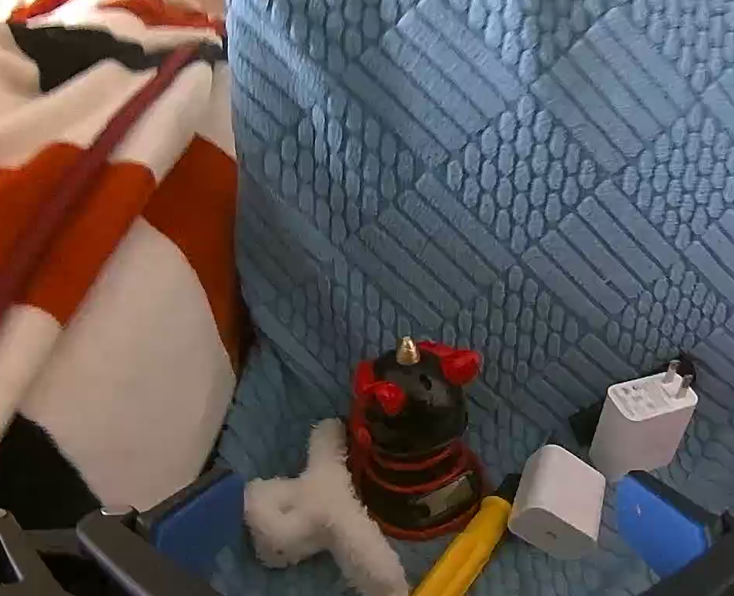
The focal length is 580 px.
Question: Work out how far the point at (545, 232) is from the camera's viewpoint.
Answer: It's roughly 28.1 cm from the lens.

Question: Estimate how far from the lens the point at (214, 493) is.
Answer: Roughly 12.1 cm from the viewpoint.

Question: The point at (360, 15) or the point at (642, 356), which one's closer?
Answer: I'd say the point at (360, 15).

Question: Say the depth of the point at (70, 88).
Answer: Around 27.8 cm.

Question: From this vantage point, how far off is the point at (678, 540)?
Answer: The camera is 9.6 cm from the point at (678, 540).

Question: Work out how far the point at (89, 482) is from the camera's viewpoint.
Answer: The camera is 19.6 cm from the point at (89, 482).

